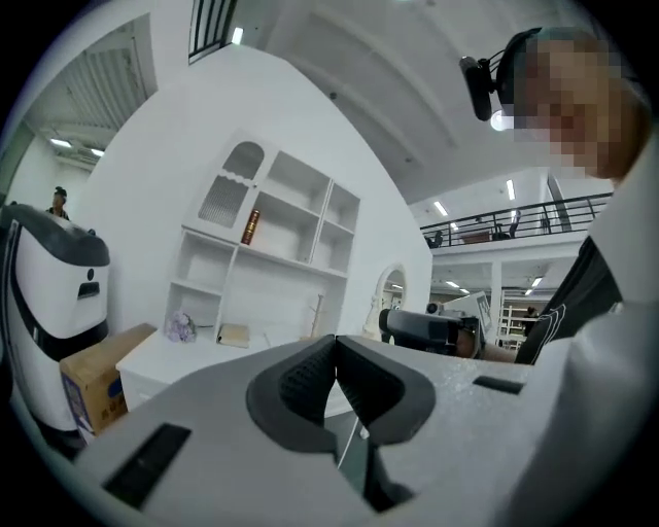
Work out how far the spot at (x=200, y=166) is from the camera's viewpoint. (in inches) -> 25.8 inches
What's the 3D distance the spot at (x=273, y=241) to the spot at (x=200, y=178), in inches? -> 23.3 inches
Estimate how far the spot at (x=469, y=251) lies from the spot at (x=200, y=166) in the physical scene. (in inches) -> 188.5 inches
